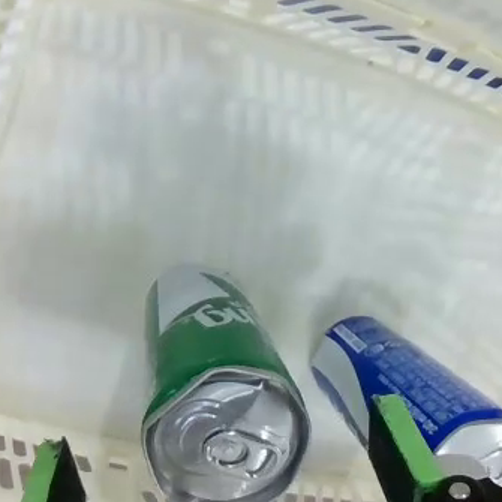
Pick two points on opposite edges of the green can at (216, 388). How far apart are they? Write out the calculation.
True size ≈ 4.5 cm
Endpoints: (153, 386), (300, 392)
Size in pixels = √((300 - 153)² + (392 - 386)²) = 147 px
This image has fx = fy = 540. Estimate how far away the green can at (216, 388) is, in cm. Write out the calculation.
Distance = focal length · true size / size in pixels = 540 · 4.5 / 147 = 16.5 cm
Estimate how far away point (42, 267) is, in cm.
26.7
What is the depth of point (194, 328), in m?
0.185
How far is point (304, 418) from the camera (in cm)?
15.7
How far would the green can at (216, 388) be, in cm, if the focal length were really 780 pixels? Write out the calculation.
Distance = focal length · true size / size in pixels = 780 · 4.5 / 147 = 23.9 cm
